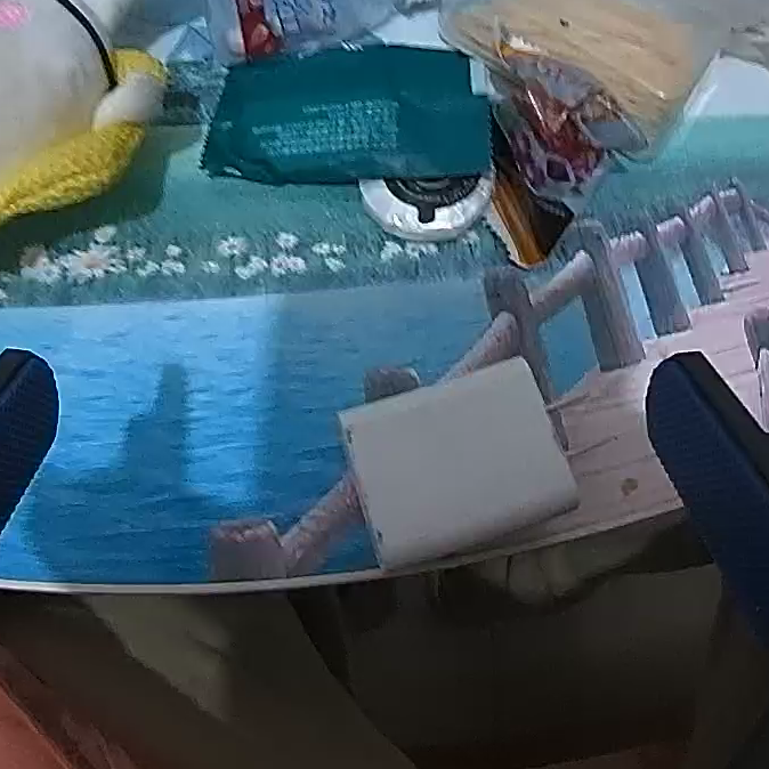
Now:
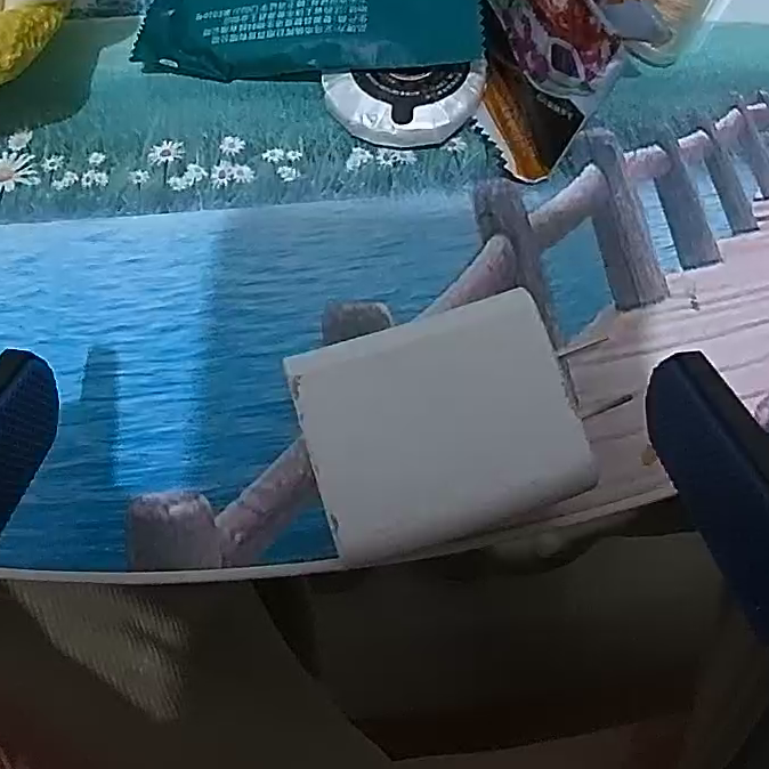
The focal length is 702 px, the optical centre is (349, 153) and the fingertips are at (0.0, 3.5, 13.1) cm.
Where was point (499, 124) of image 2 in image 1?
[505, 221]
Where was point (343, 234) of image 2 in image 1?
[379, 313]
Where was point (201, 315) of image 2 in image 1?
[266, 379]
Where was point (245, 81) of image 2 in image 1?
[295, 185]
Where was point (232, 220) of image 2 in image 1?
[289, 302]
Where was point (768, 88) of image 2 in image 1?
[739, 175]
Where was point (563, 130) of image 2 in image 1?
[557, 226]
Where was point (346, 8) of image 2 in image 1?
[379, 127]
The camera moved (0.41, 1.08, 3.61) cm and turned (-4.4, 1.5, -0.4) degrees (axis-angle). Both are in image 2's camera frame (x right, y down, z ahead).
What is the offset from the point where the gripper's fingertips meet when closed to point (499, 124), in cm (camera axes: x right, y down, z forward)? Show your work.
Match in image 1: (505, 221)
Lens distortion: small
With the camera's turn undone = (505, 221) rotated by (4.4, -1.5, 0.4) degrees = (485, 168)
Shift in y = 168 - 124 = 44 px
Pixels from centre = 168 - 153 = 15 px
Depth = (focal length * move down - pixels from centre * move ahead) / shift = (702 * 1.08 - 15 * 3.61) / 44 = (758.16 - 54.15) / 44 = 704.01 / 44 = 16.0 cm
Right of the camera = (x - centre x) * depth / focal length = (499 - 349) * 16.0 / 702 = 3.4 cm
Down from the camera = (y - centre y) * depth / focal length = (124 - 153) * 16.0 / 702 = -0.7 cm
Offset = (right, down, depth) - fingertips = (3.4, -0.7, 16.0) - (0.0, 3.5, 13.1) = (3.4, -4.2, 2.9) cm
Would closing now pinch that exact spot? no
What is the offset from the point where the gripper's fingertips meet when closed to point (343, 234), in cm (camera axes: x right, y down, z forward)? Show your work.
Match in image 1: (379, 313)
Lens distortion: too large to triangulate
Estimated depth ≈ 14.8 cm
Right of the camera = (x - centre x) * depth / focal length = (343 - 349) * 14.8 / 702 = -0.1 cm
Down from the camera = (y - centre y) * depth / focal length = (234 - 153) * 14.8 / 702 = 1.7 cm
Offset = (right, down, depth) - fingertips = (-0.1, 1.7, 14.8) - (0.0, 3.5, 13.1) = (-0.1, -1.8, 1.7) cm
Would closing now pinch that exact spot? no
